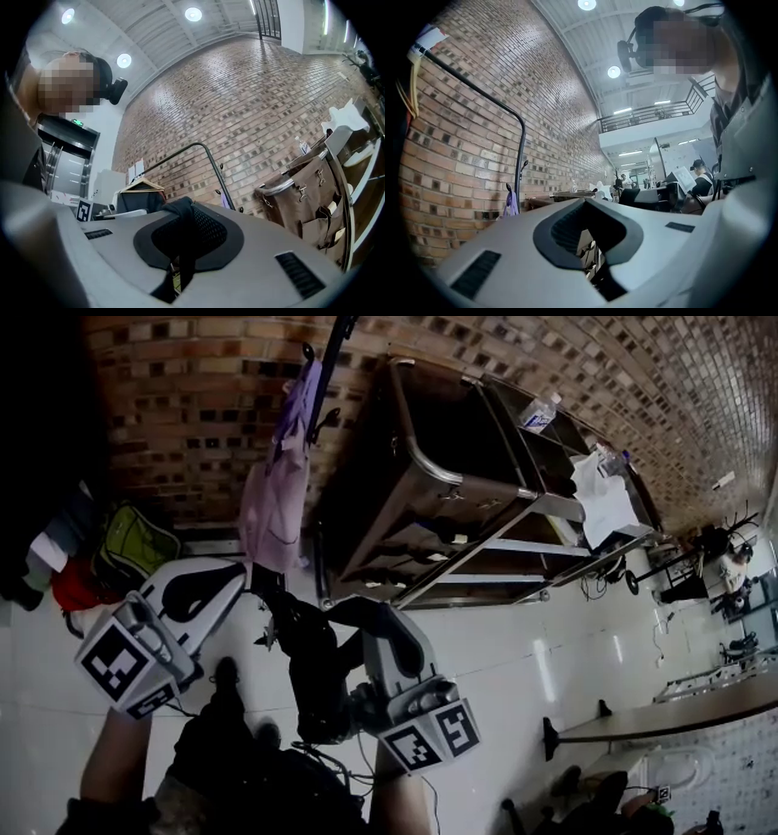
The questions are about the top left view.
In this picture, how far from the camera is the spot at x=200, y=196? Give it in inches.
Along the camera's viewing axis, the spot at x=200, y=196 is 30.4 in out.

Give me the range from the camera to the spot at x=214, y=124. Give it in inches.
The camera is separated from the spot at x=214, y=124 by 37.6 in.

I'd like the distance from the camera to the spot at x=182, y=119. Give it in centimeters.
Measured from the camera, the spot at x=182, y=119 is 120.1 cm away.

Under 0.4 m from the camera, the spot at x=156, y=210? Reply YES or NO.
NO

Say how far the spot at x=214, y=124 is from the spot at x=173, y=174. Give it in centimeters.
The distance separating the spot at x=214, y=124 and the spot at x=173, y=174 is roughly 70.0 cm.

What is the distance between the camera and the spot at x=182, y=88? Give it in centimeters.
Seen from the camera, the spot at x=182, y=88 lies at a depth of 152.5 cm.

